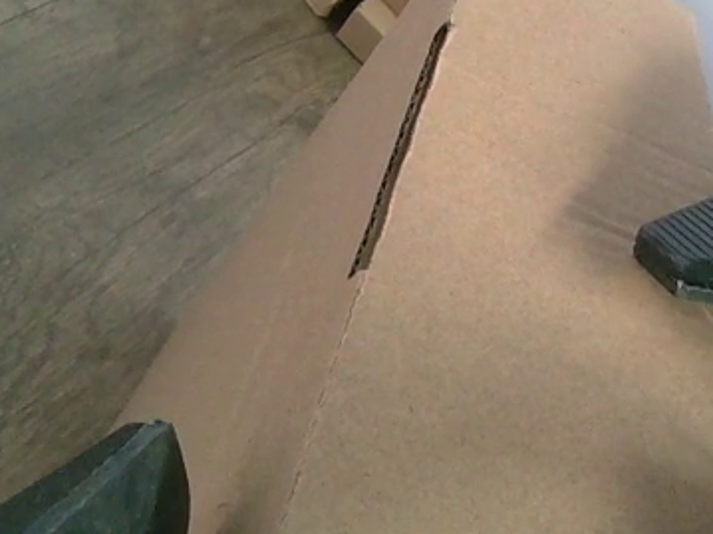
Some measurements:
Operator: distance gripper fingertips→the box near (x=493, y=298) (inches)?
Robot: 0.9 inches.
